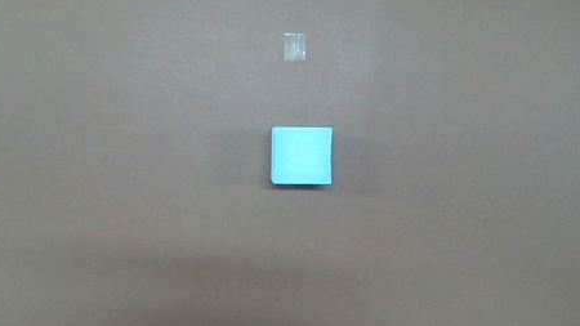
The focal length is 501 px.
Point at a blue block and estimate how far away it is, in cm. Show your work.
Location: (301, 157)
Endpoints: (271, 156), (331, 156)
Size in the image = 331 - 271 = 60 px
Real size ≈ 6.5 cm
Distance = focal length * real size / size in the image = 501 * 6.5 / 60 = 54.3 cm
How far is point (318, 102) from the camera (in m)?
0.580
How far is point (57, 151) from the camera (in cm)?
59.2
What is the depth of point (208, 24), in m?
0.573
